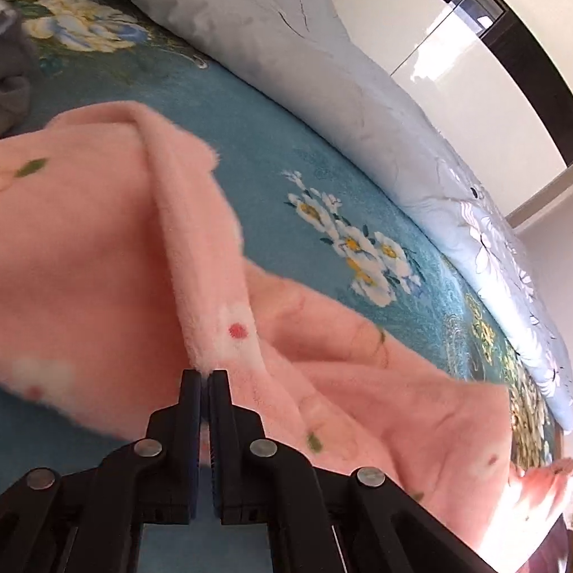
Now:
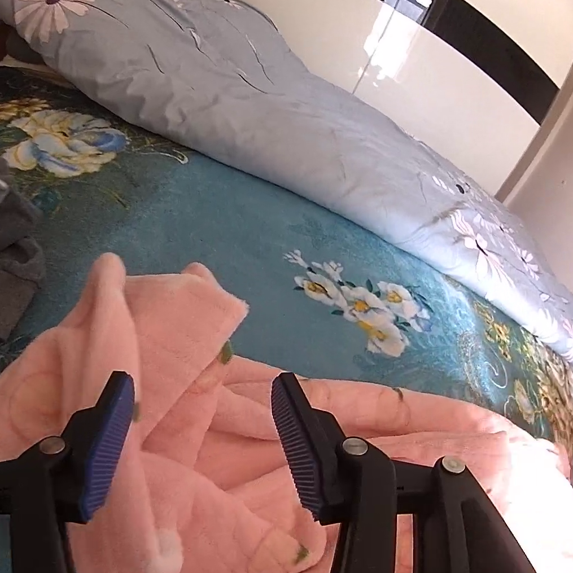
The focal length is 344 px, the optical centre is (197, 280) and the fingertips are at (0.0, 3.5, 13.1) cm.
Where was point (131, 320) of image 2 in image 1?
[91, 139]
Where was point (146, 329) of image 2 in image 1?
[102, 148]
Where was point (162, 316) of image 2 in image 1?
[121, 143]
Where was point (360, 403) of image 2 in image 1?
[336, 325]
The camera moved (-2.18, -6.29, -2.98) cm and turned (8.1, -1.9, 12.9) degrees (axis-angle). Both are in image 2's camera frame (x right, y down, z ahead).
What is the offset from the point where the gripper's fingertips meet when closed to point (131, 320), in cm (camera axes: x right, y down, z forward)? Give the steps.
In image 1: (91, 139)
Lens distortion: too large to triangulate
Depth by eye: about 18.8 cm
Right of the camera = (x - centre x) * depth / focal length = (131 - 197) * 18.8 / 344 = -3.6 cm
Down from the camera = (y - centre y) * depth / focal length = (320 - 280) * 18.8 / 344 = 2.2 cm
Offset = (right, down, depth) - fingertips = (-3.6, 2.2, 18.8) - (0.0, 3.5, 13.1) = (-3.6, -1.3, 5.7) cm
Between the fingers? no
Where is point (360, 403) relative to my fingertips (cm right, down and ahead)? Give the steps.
In image 1: (336, 325)
Lens distortion: too large to triangulate
Depth by eye: about 24.7 cm
Right of the camera: about 13.4 cm
Down from the camera: about 10.1 cm
Offset = (right, down, depth) - fingertips = (13.4, 10.1, 24.7) - (0.0, 3.5, 13.1) = (13.4, 6.6, 11.6) cm
Between the fingers? no
